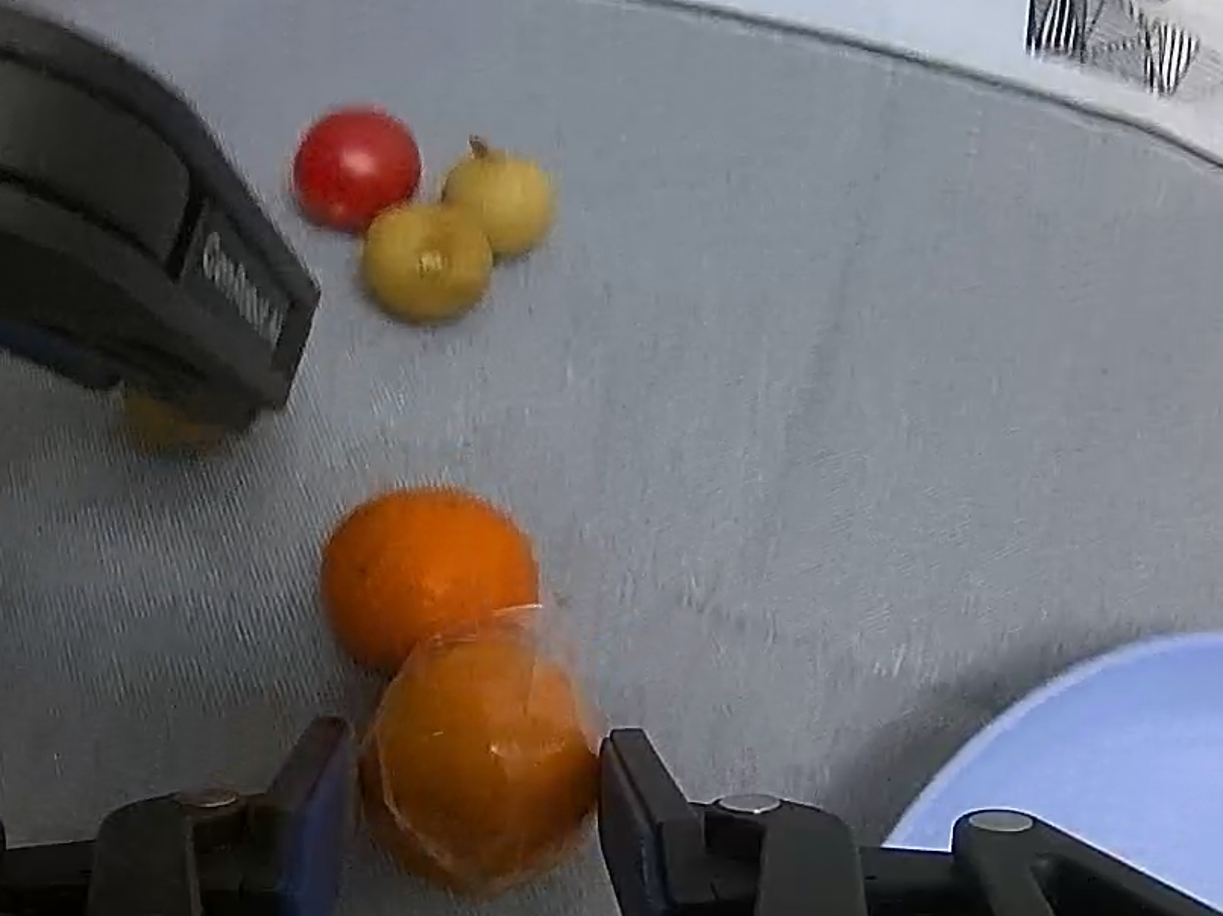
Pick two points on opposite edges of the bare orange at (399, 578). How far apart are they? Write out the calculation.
True size ≈ 3.7 cm
Edge pixels: (326, 615), (514, 521)
Size in pixels = √((514 - 326)² + (615 - 521)²) = 210 px
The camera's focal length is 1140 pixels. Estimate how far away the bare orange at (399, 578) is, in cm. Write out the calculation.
Depth = focal length × true size / size in pixels = 1140 × 3.7 / 210 = 20.1 cm
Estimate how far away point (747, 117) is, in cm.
30.7
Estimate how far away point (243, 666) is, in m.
0.209
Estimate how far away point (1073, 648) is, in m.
0.212
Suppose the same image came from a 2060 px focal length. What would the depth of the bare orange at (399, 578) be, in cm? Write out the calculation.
Depth = focal length × true size / size in pixels = 2060 × 3.7 / 210 = 36.3 cm
